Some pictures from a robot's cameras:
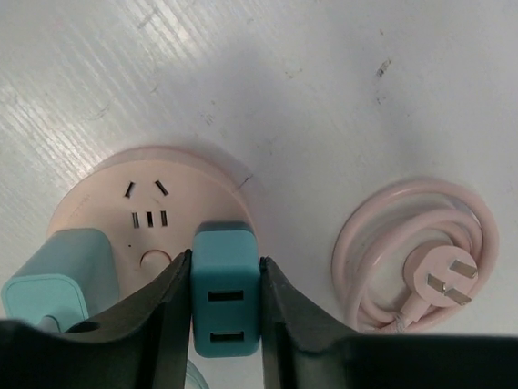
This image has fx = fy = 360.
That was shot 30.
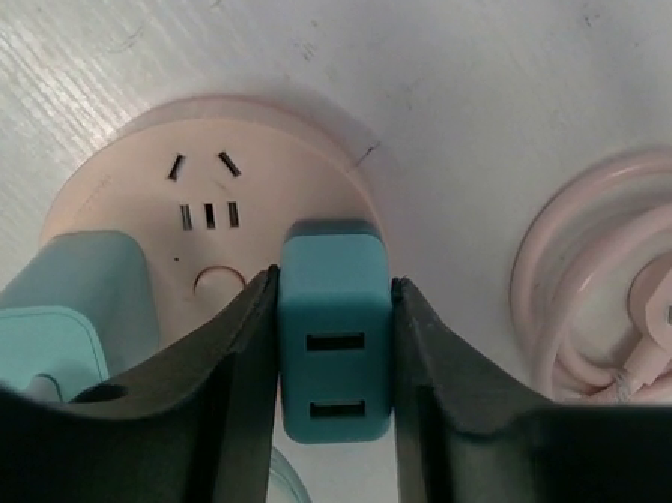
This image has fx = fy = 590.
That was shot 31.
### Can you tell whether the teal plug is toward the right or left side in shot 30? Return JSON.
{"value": "left"}

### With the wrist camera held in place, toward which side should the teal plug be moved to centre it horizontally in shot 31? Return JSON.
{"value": "right"}

